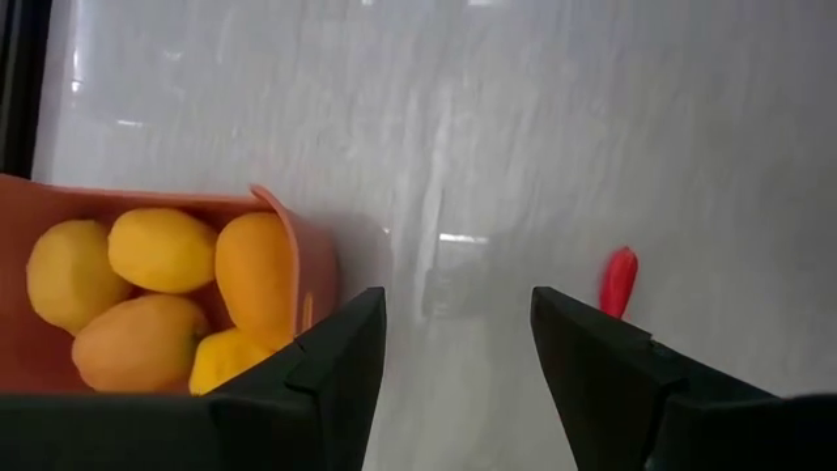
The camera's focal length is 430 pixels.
How much reach is still needed along the approach axis to get level with the small red chilli located at [623, 266]?
(A) 16.4 centimetres
(B) 10.6 centimetres
=> B
Should you shift left or right to be lined up with the small red chilli located at [623, 266]?
(A) left
(B) right
=> B
